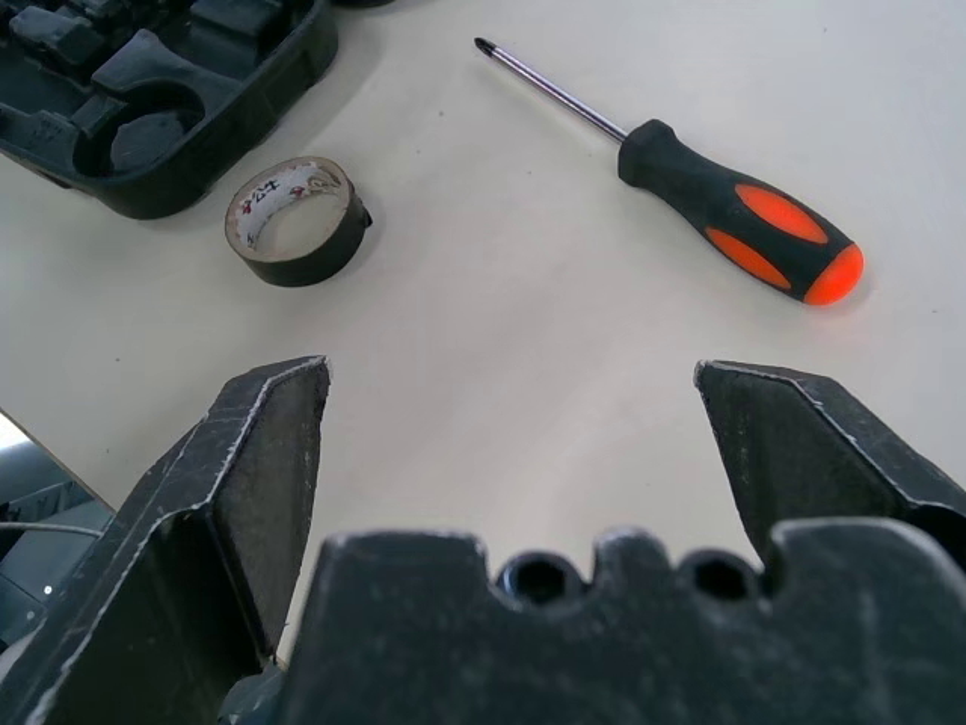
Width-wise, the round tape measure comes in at 5.0 cm.
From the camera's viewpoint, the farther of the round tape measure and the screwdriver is the round tape measure.
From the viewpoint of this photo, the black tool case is 26.5 cm away.
